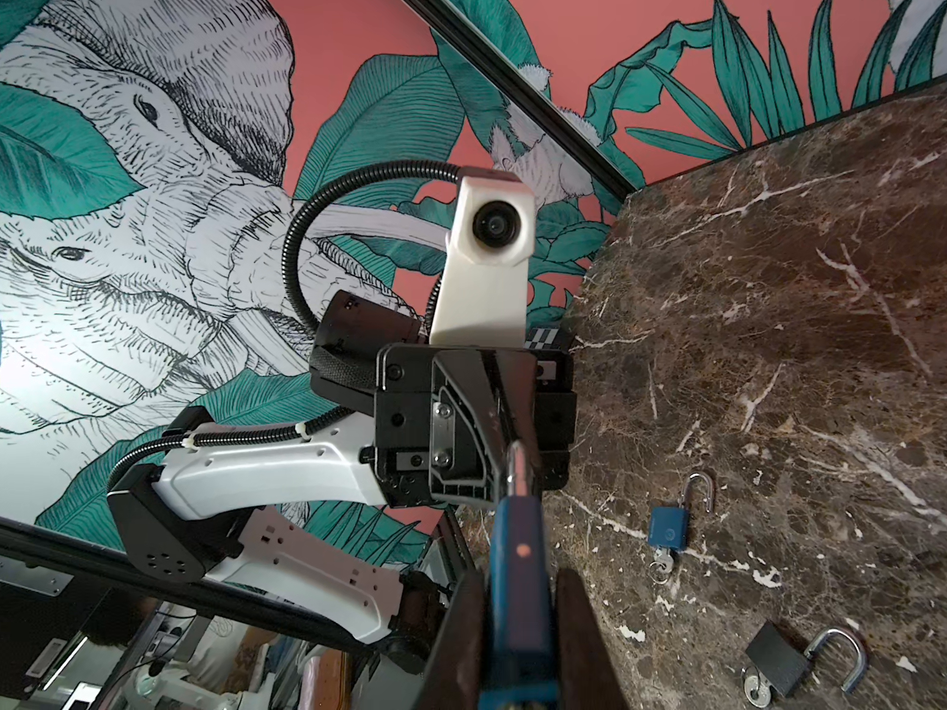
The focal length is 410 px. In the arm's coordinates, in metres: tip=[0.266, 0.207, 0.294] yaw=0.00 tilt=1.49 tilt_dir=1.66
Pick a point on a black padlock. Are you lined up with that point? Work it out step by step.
Black padlock: at (781, 666)
Spot straight below the gripper: below the picture
Gap right in the picture ≈ -0.050 m
Gap up in the picture ≈ 0.067 m
Picture right, in the arm's axes = (cos(yaw), sin(yaw)) = (cos(0.00), sin(0.00)) = (1.000, 0.000)
Picture up, in the arm's axes = (-sin(yaw), cos(yaw)) = (0.000, 1.000)
Move = gap right × picture right + gap up × picture up = -0.050 × (1.000, 0.000) + 0.067 × (0.000, 1.000) = (-0.050, 0.067) m
New position = tip + move = (0.266, 0.207) + (-0.050, 0.067) = (0.216, 0.274) m
Length of the move = √((-0.050)² + 0.067²) = 0.084 m
Lined up (within 0.02 m)? 0.084 ≥ 0.02, so no
